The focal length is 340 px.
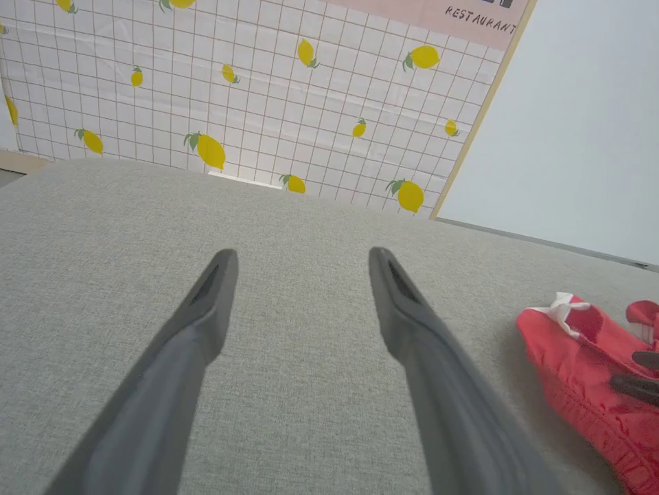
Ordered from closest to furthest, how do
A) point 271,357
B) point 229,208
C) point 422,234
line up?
point 271,357 → point 229,208 → point 422,234

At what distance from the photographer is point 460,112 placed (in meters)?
0.918

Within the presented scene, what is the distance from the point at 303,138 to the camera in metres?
0.934

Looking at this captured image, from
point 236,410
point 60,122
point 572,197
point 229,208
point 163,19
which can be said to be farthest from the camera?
point 572,197

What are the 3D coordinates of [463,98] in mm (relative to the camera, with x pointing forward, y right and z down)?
(899, 339, -383)

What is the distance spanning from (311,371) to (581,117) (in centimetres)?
124.6

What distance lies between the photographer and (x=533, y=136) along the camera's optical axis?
3.641 feet

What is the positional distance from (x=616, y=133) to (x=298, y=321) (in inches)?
51.77

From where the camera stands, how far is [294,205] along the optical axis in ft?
1.404

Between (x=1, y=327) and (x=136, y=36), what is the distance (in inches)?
33.66

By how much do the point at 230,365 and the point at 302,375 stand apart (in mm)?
48

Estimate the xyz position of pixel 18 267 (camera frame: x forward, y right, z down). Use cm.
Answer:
(23.2, -24.0, 1.6)

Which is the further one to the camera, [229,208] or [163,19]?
[163,19]

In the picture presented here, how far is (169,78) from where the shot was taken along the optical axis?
82.4 cm

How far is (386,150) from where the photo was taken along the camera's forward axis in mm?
964

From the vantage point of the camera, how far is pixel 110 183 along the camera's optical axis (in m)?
0.366

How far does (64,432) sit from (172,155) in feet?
3.007

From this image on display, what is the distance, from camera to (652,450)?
0.218m

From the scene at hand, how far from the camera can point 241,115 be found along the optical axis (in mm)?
888

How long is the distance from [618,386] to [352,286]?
0.195 metres

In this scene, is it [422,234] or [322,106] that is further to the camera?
[322,106]

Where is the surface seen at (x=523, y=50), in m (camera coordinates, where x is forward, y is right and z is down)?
(0.965, 0.531, -0.542)

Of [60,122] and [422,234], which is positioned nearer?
[422,234]
